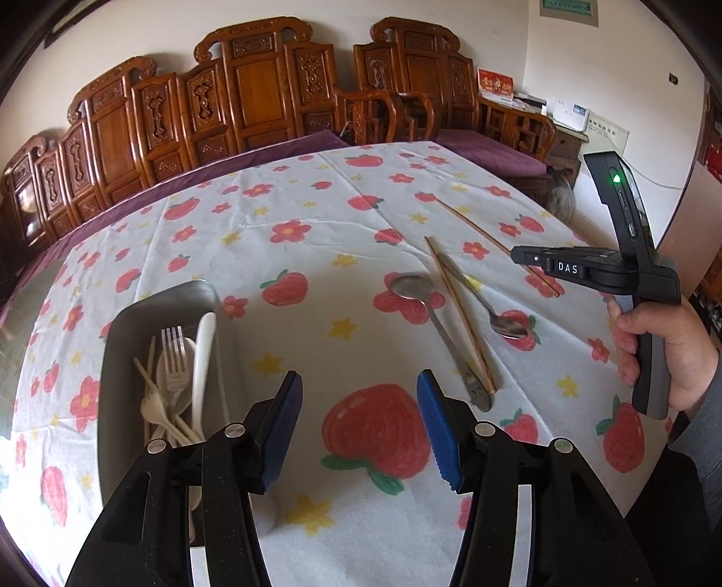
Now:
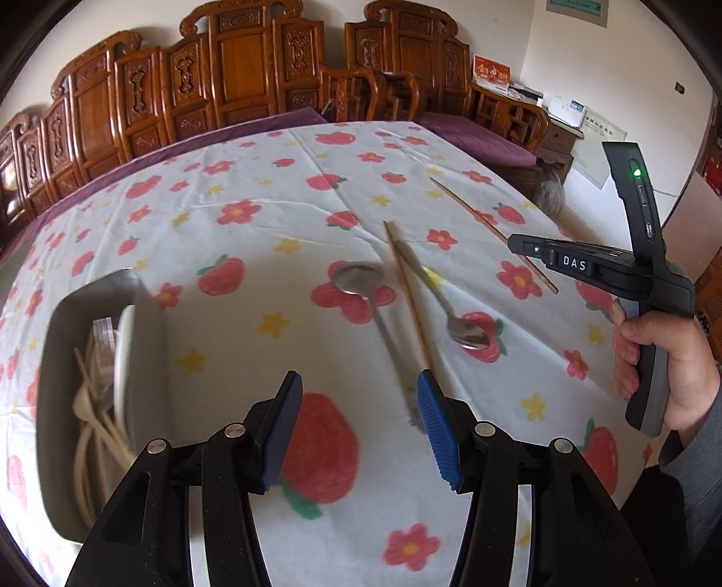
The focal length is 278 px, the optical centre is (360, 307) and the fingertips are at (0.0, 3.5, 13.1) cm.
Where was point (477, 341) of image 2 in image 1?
[517, 333]
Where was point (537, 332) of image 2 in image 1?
[563, 324]
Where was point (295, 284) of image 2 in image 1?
[357, 293]
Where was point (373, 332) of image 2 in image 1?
[432, 330]
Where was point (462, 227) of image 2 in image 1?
[491, 239]
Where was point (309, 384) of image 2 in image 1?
[382, 376]
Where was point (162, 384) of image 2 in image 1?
[241, 386]
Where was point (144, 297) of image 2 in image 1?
[219, 306]
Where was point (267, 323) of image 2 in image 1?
[337, 328]
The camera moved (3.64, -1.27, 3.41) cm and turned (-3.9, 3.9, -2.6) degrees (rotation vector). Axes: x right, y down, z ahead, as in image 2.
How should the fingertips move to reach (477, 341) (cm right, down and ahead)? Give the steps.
Same point in image 1: (517, 333)
Lens distortion: too large to triangulate
Estimated depth ≈ 21.2 cm
Right of the camera ≈ 9.6 cm
Down from the camera ≈ 2.8 cm
Offset = (right, down, depth) − fingertips = (9.6, 2.8, 21.2) − (0.0, 3.5, 13.1) = (9.6, -0.7, 8.1) cm
If I closed now, would that point be between the fingertips? no
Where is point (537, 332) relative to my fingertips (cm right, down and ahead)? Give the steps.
Same point in image 1: (563, 324)
Lens distortion: too large to triangulate
Estimated depth ≈ 22.6 cm
Right of the camera ≈ 16.9 cm
Down from the camera ≈ 2.4 cm
Offset = (right, down, depth) − fingertips = (16.9, 2.4, 22.6) − (0.0, 3.5, 13.1) = (16.9, -1.1, 9.5) cm
If I closed now, would that point be between the fingertips? no
